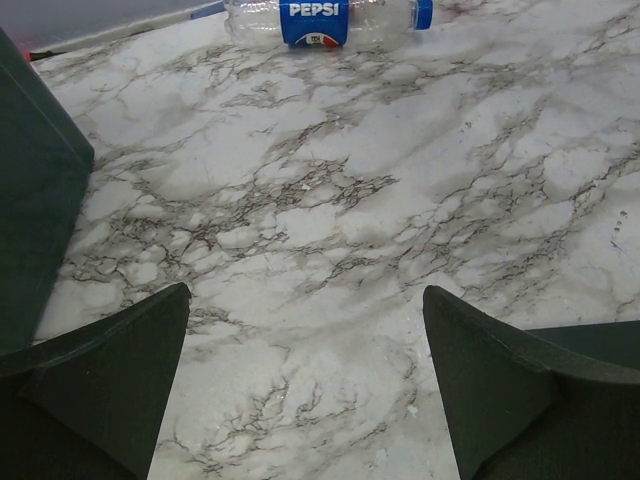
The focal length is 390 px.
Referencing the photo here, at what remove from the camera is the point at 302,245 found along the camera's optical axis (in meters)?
0.36

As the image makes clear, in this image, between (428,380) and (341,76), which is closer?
(428,380)

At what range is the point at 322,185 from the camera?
39.1 centimetres

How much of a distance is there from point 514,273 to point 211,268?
10.66 inches

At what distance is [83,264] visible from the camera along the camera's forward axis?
1.218 ft

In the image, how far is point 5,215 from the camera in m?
0.30

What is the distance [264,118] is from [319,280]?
0.659 ft

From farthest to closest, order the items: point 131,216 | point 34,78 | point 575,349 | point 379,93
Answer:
1. point 379,93
2. point 131,216
3. point 34,78
4. point 575,349

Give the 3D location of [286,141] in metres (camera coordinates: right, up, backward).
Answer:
(-0.039, 0.110, -0.418)

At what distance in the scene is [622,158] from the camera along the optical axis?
38.2 cm

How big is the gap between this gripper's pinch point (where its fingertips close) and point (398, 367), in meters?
0.20

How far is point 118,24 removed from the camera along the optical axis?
52.5 centimetres

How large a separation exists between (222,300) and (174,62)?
0.32m

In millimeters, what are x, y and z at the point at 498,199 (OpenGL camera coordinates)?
(167, 43, -373)

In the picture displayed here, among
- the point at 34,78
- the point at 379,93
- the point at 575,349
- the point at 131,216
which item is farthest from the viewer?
the point at 379,93

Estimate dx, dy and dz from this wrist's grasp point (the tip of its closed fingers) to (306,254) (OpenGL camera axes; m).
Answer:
(-0.009, 0.010, -0.212)

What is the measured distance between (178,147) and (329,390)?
29.7cm

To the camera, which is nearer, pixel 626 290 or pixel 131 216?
pixel 626 290

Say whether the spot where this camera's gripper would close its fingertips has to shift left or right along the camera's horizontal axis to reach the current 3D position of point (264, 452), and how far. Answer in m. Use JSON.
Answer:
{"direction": "left", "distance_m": 0.038}

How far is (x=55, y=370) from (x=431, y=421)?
11.08 inches

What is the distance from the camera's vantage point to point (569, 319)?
321mm

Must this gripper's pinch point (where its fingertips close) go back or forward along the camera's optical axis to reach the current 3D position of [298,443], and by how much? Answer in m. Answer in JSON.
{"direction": "forward", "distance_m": 0.146}

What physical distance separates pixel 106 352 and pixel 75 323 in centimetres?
31.0

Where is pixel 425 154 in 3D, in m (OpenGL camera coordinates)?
(0.104, 0.092, -0.399)

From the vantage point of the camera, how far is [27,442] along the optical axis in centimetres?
6.8

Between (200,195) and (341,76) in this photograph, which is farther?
(341,76)

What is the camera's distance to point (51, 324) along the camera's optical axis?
0.35m
